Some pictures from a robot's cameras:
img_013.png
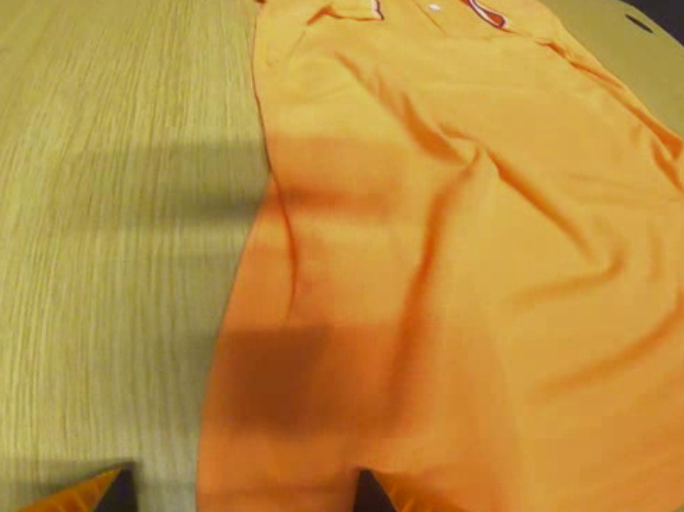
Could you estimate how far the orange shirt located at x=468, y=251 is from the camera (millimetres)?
Roughly 191 millimetres.

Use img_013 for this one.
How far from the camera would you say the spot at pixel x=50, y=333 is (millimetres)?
Roughly 153 millimetres.

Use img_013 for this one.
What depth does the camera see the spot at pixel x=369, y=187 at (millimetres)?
Roughly 206 millimetres.

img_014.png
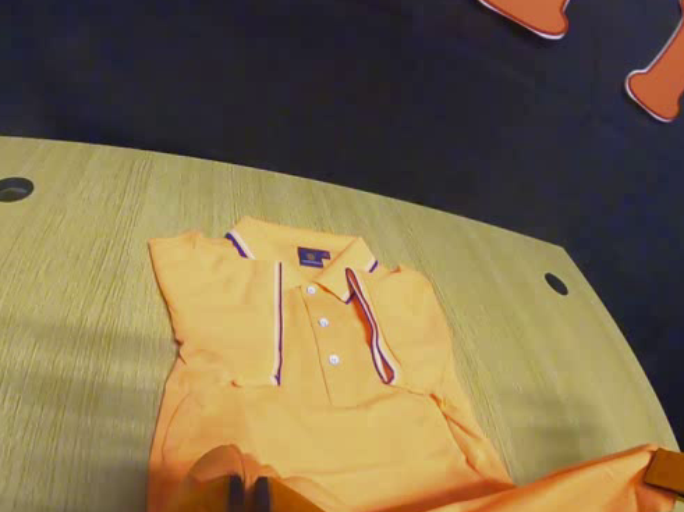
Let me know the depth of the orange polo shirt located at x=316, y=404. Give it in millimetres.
Roughly 388 millimetres.

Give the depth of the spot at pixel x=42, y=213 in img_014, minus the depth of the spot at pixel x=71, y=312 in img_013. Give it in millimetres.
298 millimetres.

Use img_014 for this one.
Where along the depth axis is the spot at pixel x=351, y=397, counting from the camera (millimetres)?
Roughly 411 millimetres.

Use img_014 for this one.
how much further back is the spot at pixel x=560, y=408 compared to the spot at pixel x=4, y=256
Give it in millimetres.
Roughly 151 millimetres.

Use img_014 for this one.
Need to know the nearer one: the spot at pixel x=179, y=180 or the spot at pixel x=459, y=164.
The spot at pixel x=179, y=180.

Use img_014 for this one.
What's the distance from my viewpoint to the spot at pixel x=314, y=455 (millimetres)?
Roughly 341 millimetres.

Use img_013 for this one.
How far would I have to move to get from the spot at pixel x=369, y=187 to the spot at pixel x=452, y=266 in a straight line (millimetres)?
Roughly 56 millimetres.

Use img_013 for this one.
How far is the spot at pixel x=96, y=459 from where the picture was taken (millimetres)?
Roughly 132 millimetres.

